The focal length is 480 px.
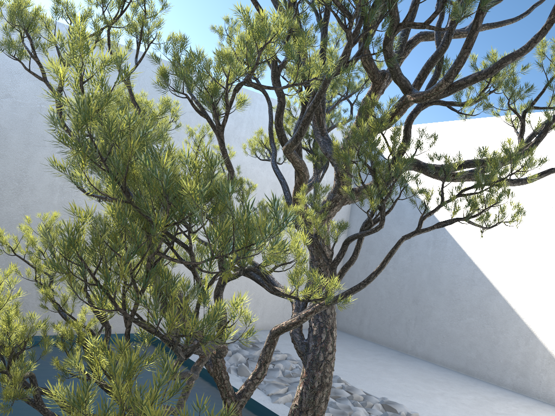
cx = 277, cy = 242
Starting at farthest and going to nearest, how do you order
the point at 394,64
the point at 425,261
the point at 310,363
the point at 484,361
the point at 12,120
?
1. the point at 425,261
2. the point at 484,361
3. the point at 12,120
4. the point at 310,363
5. the point at 394,64

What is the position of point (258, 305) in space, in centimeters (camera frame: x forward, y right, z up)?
(579, -23, -76)

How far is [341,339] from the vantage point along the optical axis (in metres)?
5.98

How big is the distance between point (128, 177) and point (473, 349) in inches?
196

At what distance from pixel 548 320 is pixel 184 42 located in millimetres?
4374

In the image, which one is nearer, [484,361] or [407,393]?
[407,393]

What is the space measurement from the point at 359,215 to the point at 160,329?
580 centimetres

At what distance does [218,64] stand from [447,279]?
186 inches

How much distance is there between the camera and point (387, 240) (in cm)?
604

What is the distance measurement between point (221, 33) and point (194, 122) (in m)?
2.69

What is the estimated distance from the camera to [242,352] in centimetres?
463

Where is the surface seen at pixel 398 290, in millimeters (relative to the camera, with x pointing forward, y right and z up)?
(5852, 1472, -578)

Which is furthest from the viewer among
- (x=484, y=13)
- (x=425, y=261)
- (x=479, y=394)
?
(x=425, y=261)

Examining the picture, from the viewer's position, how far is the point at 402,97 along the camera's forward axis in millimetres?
1838

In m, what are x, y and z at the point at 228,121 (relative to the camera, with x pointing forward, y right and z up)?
(5.27, -0.53, 1.33)

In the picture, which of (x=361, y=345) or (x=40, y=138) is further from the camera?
(x=361, y=345)

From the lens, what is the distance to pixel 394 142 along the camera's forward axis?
1.72 metres

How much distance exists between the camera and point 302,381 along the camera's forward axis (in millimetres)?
2299

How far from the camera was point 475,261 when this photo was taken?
511cm

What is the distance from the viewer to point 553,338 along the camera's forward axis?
4446 millimetres

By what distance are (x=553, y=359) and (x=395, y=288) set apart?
1897 millimetres

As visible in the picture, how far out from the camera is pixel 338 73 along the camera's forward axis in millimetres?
1563

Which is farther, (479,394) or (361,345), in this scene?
(361,345)
